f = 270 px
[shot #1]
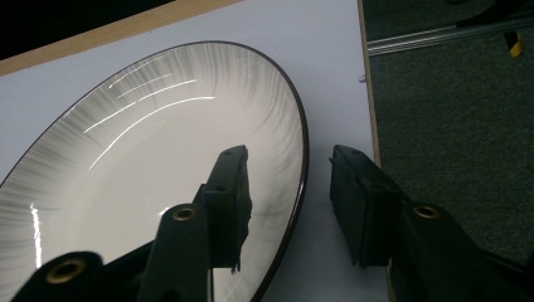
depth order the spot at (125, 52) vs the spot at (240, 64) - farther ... the spot at (125, 52)
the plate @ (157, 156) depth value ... 17.0 centimeters
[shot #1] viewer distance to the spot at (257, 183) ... 13.4 centimeters
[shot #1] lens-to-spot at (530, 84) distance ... 79.5 centimeters
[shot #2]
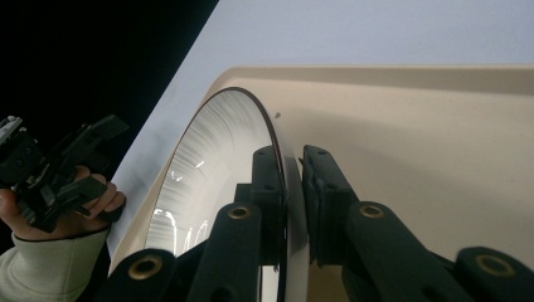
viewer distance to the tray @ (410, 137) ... 14.3 centimeters
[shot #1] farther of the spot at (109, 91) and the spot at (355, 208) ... the spot at (109, 91)
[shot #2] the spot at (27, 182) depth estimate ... 29.3 centimeters
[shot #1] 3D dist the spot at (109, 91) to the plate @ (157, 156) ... 5.9 centimeters
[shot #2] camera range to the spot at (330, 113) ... 18.9 centimeters
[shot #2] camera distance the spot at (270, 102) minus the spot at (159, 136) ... -15.3 centimeters
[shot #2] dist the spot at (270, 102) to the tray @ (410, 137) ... 12.9 centimeters
